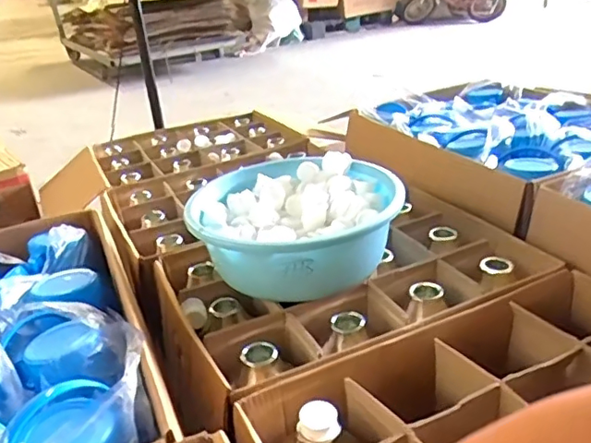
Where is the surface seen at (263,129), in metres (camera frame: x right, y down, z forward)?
(-0.104, -0.299, 1.855)

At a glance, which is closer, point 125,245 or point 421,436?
point 421,436

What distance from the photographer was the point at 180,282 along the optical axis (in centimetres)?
110.1

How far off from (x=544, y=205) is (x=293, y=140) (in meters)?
0.848

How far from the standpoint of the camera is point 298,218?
1.003 m

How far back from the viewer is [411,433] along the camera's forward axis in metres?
0.658

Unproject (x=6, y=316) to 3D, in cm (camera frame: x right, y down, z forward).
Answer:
(-42.3, 13.9, 83.7)

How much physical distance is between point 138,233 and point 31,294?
384 mm

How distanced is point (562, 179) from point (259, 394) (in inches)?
27.17

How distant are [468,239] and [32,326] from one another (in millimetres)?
791

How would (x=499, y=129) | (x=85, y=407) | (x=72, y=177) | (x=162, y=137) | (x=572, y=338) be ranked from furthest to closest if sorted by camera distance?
(x=162, y=137)
(x=72, y=177)
(x=499, y=129)
(x=572, y=338)
(x=85, y=407)

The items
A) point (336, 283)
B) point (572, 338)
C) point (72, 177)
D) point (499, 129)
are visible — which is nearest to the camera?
point (572, 338)

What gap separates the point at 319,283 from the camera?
89.4 centimetres

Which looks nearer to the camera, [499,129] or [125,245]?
[125,245]

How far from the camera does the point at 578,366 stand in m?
0.761

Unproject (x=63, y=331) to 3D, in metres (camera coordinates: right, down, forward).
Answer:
(-0.324, 0.154, 0.796)

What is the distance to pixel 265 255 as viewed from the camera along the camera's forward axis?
2.818ft

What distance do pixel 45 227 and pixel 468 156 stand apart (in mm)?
870

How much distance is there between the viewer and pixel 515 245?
3.412 ft

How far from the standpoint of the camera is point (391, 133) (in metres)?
1.393

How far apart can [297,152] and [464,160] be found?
56.6 cm

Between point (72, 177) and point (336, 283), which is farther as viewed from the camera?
point (72, 177)

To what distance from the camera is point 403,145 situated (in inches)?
52.77
